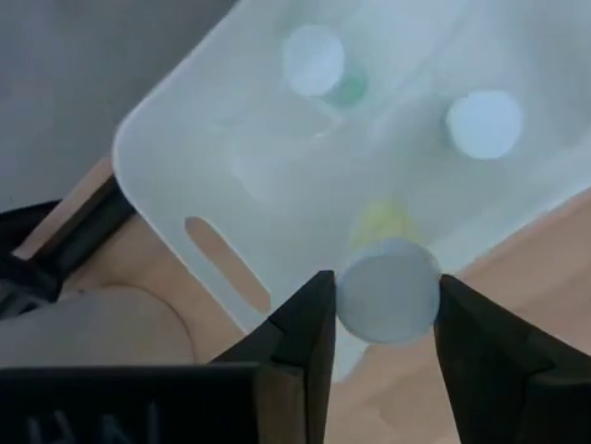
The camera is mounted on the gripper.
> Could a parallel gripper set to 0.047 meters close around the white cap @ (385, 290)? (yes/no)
Yes
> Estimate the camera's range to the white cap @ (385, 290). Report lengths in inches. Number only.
3.7
